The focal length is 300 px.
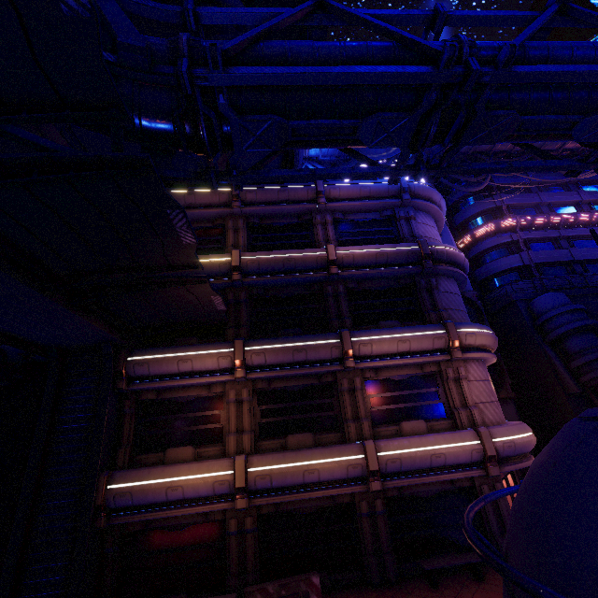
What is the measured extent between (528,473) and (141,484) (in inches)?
471

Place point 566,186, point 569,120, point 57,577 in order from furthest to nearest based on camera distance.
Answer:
point 566,186 → point 57,577 → point 569,120

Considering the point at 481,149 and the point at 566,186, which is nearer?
the point at 481,149

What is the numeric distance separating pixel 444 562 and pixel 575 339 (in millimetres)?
17703

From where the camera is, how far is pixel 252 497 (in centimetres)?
1127

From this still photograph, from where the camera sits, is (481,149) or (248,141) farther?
(481,149)

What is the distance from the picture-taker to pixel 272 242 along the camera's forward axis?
1700 centimetres

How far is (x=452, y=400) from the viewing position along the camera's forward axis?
536 inches

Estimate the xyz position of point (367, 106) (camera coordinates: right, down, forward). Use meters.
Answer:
(1.47, -4.11, 6.41)

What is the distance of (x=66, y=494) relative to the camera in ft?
35.1

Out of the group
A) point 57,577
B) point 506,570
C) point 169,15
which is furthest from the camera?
point 57,577

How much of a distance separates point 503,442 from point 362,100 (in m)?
13.5

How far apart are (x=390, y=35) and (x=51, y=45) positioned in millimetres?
5292

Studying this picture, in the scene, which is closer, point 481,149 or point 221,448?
point 221,448

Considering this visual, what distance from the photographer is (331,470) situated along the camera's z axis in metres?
11.4

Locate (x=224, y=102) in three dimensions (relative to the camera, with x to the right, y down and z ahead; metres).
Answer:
(-1.33, -3.53, 5.37)

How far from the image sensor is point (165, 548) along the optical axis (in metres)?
11.2

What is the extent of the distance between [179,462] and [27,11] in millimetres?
13102

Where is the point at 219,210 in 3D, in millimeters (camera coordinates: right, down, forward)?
(-4463, -4933, 16703)

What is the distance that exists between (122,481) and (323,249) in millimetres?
12914

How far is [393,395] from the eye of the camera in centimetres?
1392

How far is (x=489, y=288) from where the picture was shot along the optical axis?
3269 centimetres

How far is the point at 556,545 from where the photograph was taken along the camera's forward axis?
3168 mm
